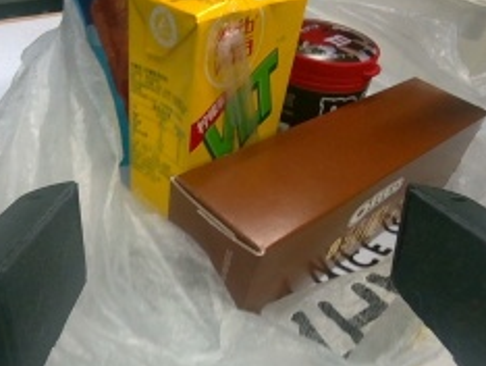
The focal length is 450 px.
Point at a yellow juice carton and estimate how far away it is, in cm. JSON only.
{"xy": [212, 25], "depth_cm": 16.2}
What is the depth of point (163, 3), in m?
0.164
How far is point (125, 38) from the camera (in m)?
0.201
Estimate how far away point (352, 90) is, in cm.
23.9
